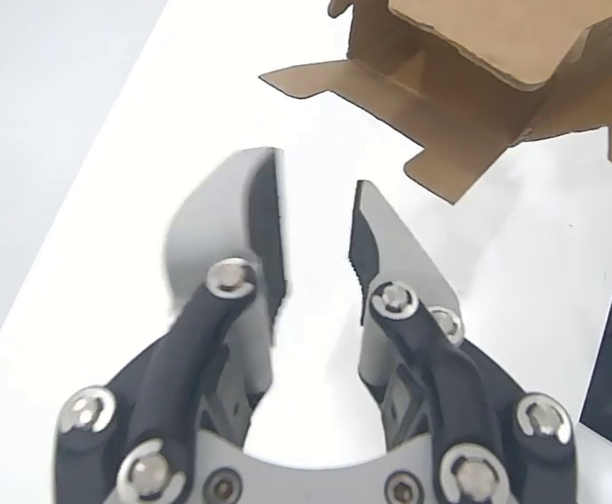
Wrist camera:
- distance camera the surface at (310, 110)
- Relative to the camera, the surface at (310, 110) sits at a depth of 47.9 cm.
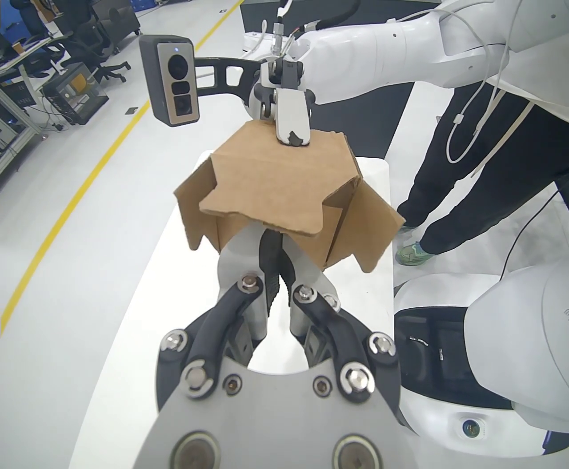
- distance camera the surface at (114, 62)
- Relative to the camera, the surface at (114, 62) sits at a depth of 277.6 cm.
